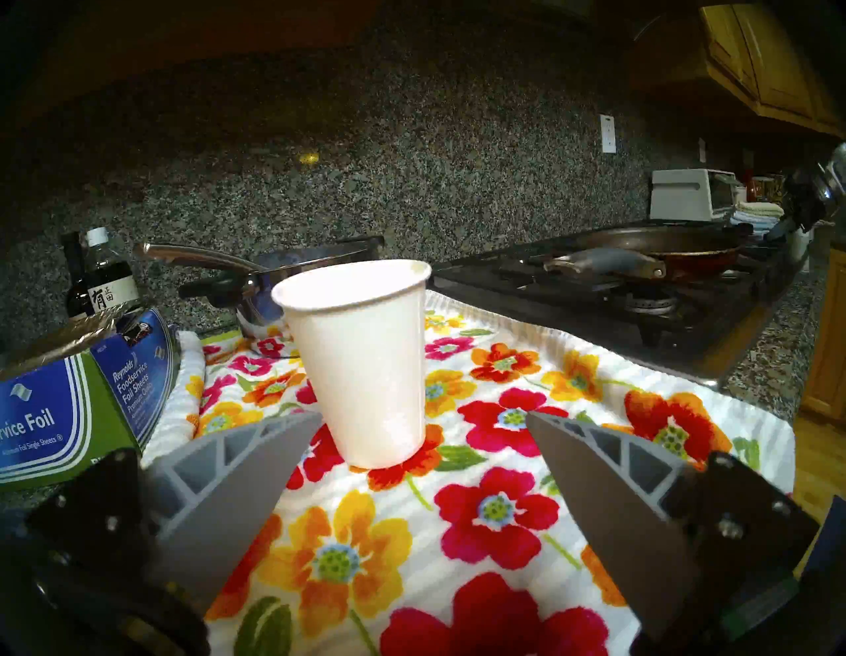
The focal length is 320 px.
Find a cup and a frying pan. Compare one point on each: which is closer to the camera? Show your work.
Cup: pixel (354, 315), depth ≈ 13.6 cm
Frying pan: pixel (653, 244), depth ≈ 45.0 cm
Comparison: 13.6 < 45.0
Closer to the camera: cup
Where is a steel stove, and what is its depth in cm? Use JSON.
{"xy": [691, 329], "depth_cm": 23.3}
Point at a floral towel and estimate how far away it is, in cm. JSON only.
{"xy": [453, 550], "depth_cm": 13.0}
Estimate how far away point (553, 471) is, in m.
0.094
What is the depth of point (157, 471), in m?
0.063
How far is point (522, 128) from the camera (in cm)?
72.6
